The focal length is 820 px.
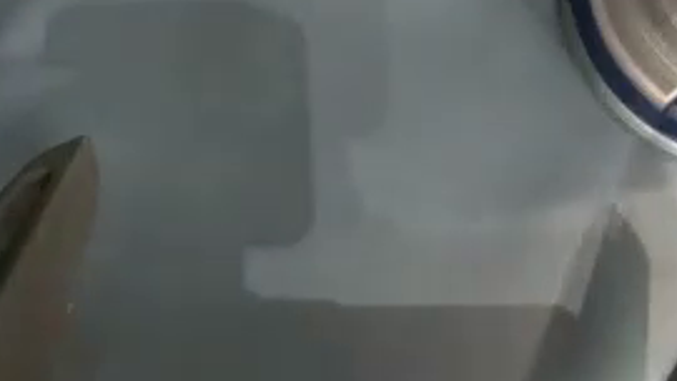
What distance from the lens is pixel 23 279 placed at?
97mm

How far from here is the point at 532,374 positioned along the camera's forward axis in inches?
5.53

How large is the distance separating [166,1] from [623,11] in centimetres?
8.4

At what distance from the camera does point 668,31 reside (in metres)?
0.12

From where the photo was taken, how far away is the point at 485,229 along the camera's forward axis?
0.15 meters

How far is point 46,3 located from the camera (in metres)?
0.16

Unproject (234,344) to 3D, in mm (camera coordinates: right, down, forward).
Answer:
(-18, 27, 143)

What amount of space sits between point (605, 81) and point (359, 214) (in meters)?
0.05

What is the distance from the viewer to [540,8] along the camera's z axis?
158 millimetres

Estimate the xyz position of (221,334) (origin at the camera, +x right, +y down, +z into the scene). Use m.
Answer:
(-0.020, 0.025, 0.143)

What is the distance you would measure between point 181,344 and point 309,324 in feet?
0.07

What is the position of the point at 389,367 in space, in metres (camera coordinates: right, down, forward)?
(0.009, 0.031, 0.141)

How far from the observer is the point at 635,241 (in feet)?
0.48

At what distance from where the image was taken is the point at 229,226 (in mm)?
148

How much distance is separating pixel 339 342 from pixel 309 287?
0.01m

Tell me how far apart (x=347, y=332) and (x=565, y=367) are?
38 mm

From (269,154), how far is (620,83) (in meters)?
0.06

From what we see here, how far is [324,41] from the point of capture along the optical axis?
0.16 metres
